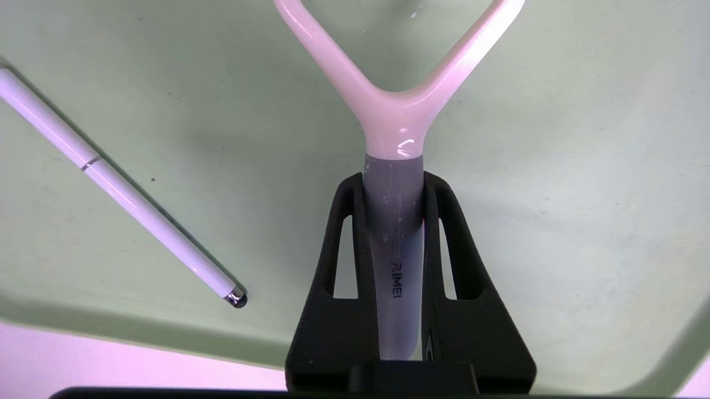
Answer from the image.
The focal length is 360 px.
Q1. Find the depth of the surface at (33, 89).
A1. I'd estimate 0.143 metres.

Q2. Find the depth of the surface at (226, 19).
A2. I'd estimate 0.135 metres.

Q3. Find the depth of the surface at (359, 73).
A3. I'd estimate 0.104 metres.

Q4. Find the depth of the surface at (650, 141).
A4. I'd estimate 0.155 metres.

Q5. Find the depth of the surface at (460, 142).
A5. I'd estimate 0.154 metres.

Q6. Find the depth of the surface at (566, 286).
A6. I'd estimate 0.183 metres.

